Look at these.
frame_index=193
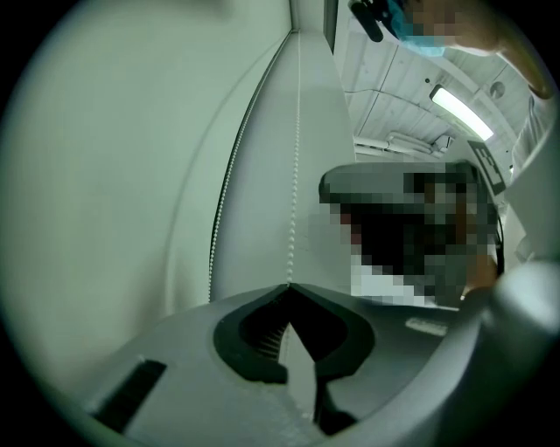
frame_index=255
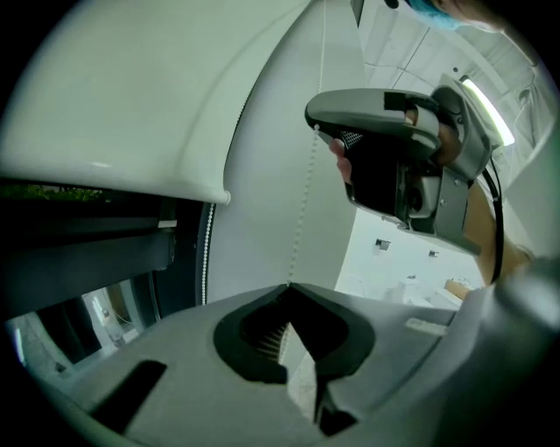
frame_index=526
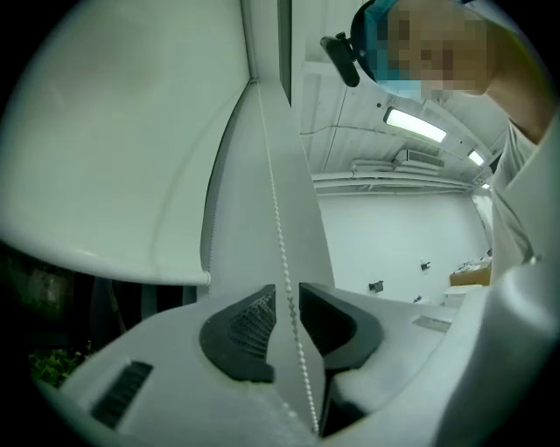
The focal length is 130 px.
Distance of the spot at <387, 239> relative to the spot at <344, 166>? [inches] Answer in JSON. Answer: {"estimate_in": 50.0}
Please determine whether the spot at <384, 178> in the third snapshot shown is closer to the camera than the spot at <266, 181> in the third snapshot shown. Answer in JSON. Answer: {"estimate": false}
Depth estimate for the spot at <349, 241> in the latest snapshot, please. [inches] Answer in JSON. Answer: {"estimate_in": 65.4}
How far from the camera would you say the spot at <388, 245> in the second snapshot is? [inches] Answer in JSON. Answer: {"estimate_in": 56.5}
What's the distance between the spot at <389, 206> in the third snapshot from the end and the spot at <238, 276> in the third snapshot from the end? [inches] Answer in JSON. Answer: {"estimate_in": 8.4}
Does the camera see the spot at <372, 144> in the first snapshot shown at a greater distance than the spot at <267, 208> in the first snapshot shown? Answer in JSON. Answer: {"estimate": true}
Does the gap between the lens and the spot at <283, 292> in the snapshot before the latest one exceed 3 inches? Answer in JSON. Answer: {"estimate": true}
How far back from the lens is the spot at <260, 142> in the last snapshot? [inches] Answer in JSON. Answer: {"estimate_in": 12.4}
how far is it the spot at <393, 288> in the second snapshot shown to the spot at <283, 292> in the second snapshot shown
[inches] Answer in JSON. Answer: {"estimate_in": 90.1}
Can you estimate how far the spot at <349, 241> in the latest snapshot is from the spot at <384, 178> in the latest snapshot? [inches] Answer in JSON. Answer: {"estimate_in": 44.2}
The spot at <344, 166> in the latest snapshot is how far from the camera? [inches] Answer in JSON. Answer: {"estimate_in": 70.9}
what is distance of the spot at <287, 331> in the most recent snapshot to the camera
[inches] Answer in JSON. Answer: {"estimate_in": 6.3}
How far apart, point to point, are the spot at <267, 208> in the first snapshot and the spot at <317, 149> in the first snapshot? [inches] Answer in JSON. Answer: {"estimate_in": 5.4}
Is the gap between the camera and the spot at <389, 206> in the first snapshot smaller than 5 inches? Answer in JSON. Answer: {"estimate": true}
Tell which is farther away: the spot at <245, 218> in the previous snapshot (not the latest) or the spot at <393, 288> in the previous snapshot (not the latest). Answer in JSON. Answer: {"estimate": "spot at <393, 288> in the previous snapshot (not the latest)"}
